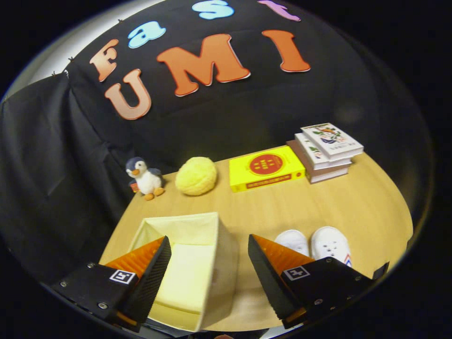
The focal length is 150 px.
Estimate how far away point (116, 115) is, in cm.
79.2
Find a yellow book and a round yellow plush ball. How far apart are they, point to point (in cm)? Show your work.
Yellow book: at (268, 167), depth: about 52.2 cm
Round yellow plush ball: at (196, 174), depth: about 54.3 cm
Difference in the image plane: about 25.7 cm
Depth difference = 54.3 - 52.2 = 2.1 cm
Distance = sqrt(difference in the image plane^2 + depth difference^2) = sqrt(25.7^2 + 2.1^2) = 25.8 cm
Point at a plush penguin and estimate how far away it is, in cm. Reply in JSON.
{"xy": [148, 177], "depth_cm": 68.6}
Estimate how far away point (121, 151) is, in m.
0.97
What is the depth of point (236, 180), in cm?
52.8
